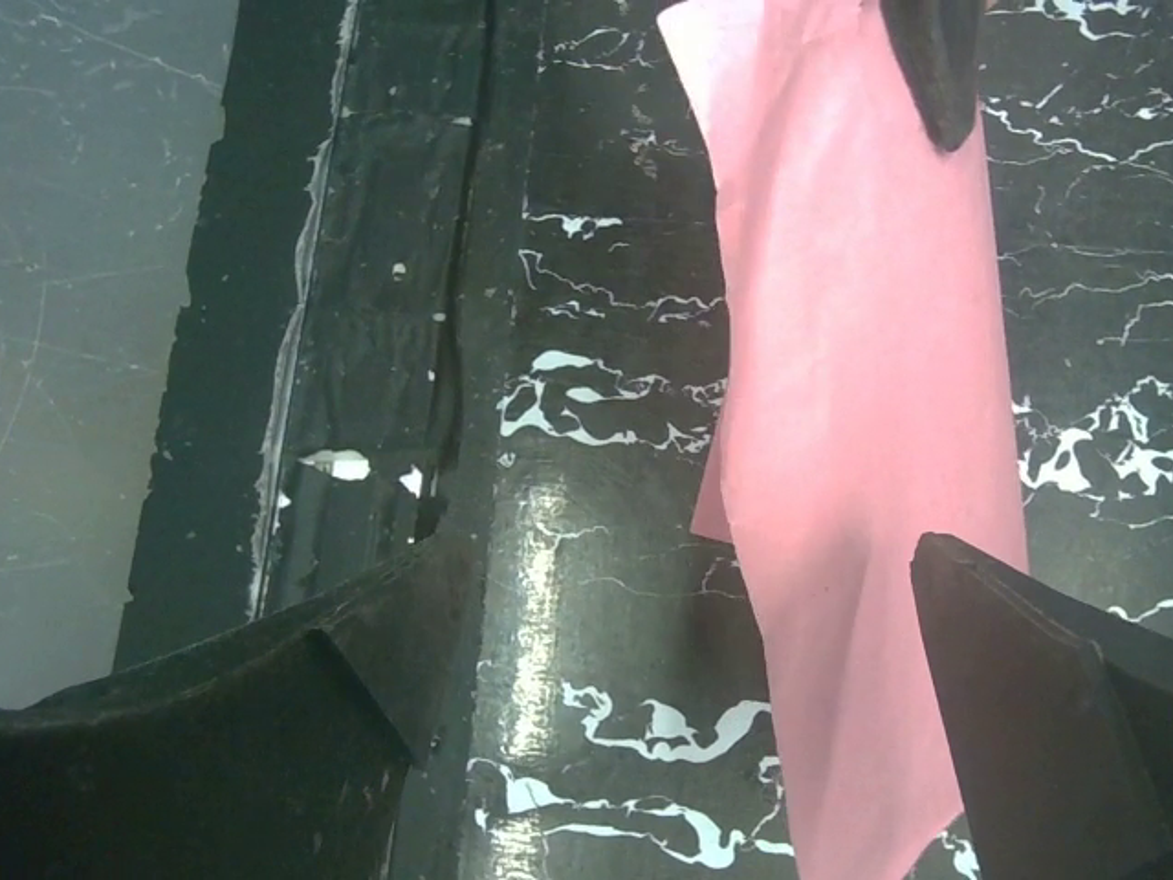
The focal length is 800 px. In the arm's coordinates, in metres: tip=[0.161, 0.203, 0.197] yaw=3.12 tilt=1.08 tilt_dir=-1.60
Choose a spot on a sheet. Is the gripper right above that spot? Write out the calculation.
Sheet: pixel (862, 457)
Going straight down, the gripper lands at: (686, 584)
Offset right in the image ≈ 0.036 m
Offset up in the image ≈ 0.019 m
Image right, in the arm's axes = (cos(yaw), sin(yaw)) = (cos(3.12), sin(3.12)) = (-1.000, 0.022)
Image up, in the arm's axes = (-sin(yaw), cos(yaw)) = (-0.022, -1.000)
Move = offset right * image right + offset up * image up = 0.036 * (-1.000, 0.022) + 0.019 * (-0.022, -1.000) = (-0.036, -0.018) m
New position = tip + move = (0.161, 0.203) + (-0.036, -0.018) = (0.125, 0.185) m
Distance to move = sqrt((-0.036)^2 + (-0.018)^2) = 0.040 m
Lined up (within 0.02 m)? 0.040 >= 0.02, so no
